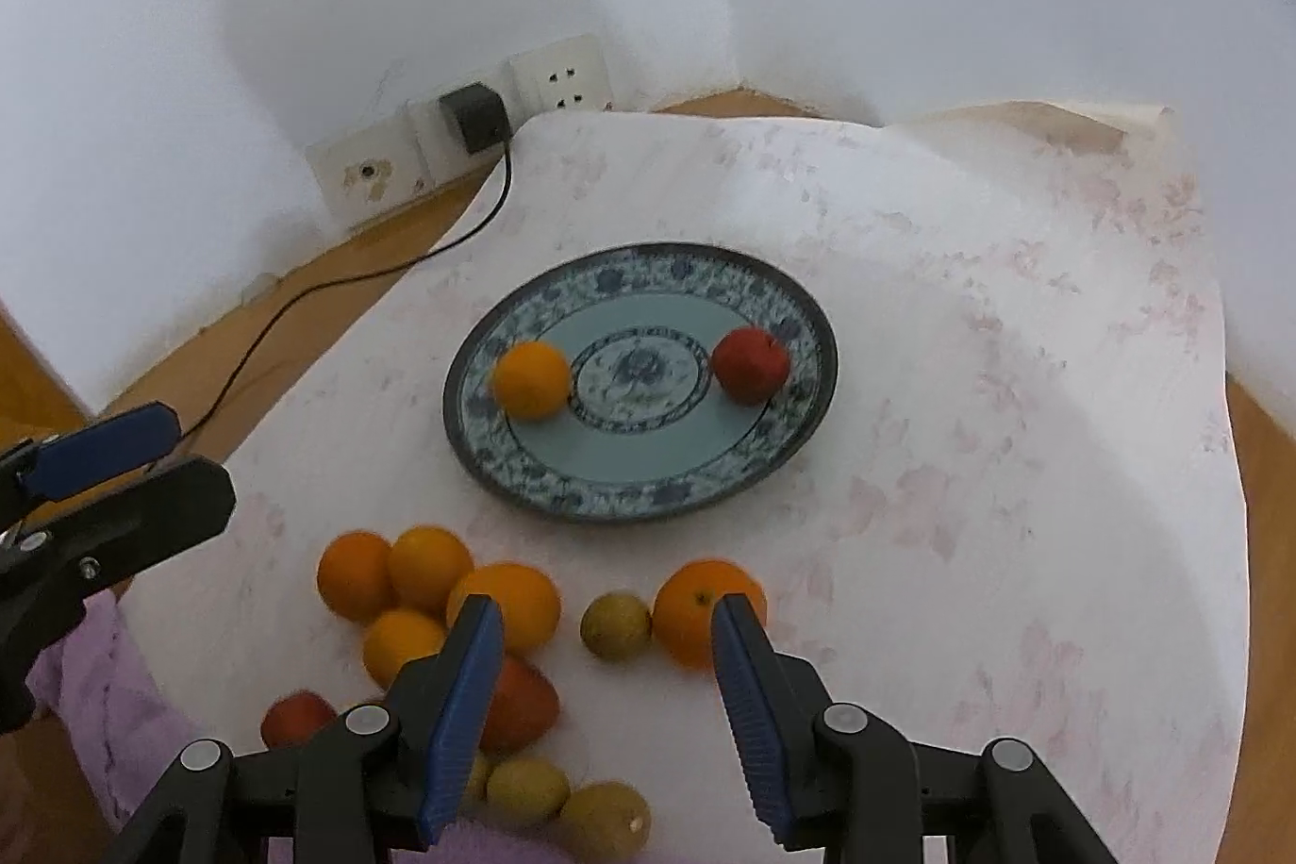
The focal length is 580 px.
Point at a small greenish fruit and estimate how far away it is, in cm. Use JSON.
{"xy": [615, 624], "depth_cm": 17.6}
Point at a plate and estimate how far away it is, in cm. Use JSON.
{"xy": [639, 488], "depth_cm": 22.4}
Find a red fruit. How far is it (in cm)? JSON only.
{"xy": [749, 365], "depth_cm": 22.3}
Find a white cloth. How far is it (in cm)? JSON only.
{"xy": [1035, 412], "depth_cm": 21.0}
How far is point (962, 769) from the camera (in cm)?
6.4
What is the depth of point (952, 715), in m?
0.151
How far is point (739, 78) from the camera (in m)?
0.500
